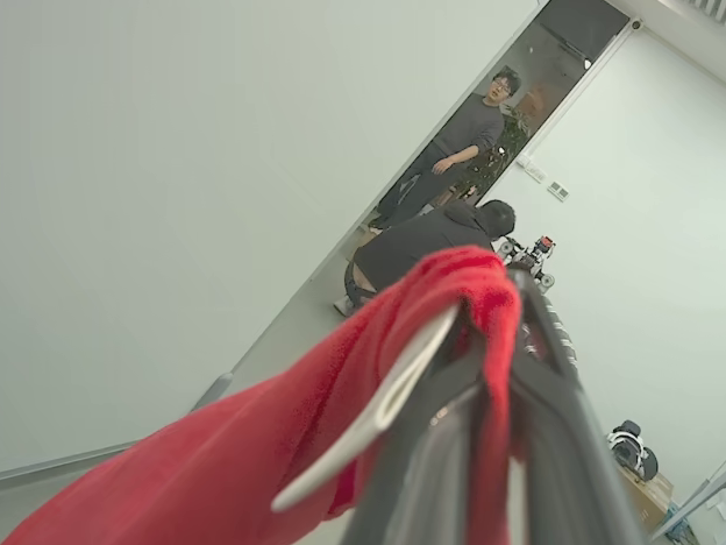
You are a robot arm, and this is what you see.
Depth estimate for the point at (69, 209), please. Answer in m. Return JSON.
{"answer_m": 0.71}
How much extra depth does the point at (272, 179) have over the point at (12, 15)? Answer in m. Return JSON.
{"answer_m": 0.42}
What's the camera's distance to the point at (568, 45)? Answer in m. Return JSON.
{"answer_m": 3.61}
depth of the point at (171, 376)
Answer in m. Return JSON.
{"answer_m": 1.13}
